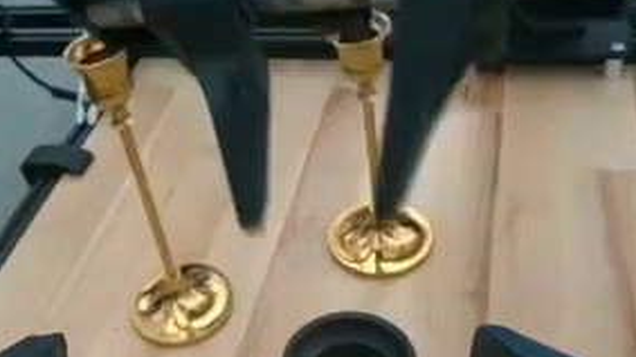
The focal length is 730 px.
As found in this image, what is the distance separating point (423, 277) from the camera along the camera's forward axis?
1.540 ft

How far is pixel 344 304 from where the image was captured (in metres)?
0.457

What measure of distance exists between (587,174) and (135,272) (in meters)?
0.317

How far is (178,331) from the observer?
44.1cm

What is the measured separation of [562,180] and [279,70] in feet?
0.866

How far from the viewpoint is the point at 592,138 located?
0.559 metres

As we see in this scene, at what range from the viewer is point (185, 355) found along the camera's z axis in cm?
43.4

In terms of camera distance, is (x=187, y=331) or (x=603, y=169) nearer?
(x=187, y=331)

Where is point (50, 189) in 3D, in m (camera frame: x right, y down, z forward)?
(-0.217, 0.009, 0.566)

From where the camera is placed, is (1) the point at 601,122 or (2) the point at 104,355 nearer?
(2) the point at 104,355

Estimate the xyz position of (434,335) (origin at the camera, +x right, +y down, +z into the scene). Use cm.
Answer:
(6.7, 9.3, 43.6)

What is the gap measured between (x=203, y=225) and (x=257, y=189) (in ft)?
0.985

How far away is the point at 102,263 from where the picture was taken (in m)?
0.498

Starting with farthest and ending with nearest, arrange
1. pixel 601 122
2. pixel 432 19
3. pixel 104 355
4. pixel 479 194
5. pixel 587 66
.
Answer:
pixel 587 66 → pixel 601 122 → pixel 479 194 → pixel 104 355 → pixel 432 19

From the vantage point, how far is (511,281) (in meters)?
0.462

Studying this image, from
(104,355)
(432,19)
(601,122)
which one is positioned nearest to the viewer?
(432,19)

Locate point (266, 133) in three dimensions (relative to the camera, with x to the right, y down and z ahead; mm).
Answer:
(-18, -15, 244)

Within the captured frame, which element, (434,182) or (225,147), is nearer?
(225,147)

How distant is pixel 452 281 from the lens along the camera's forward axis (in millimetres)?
465

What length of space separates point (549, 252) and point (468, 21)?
295mm

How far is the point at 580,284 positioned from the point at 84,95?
435 millimetres

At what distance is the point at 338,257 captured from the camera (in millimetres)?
481

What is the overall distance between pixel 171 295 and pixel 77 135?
225 mm
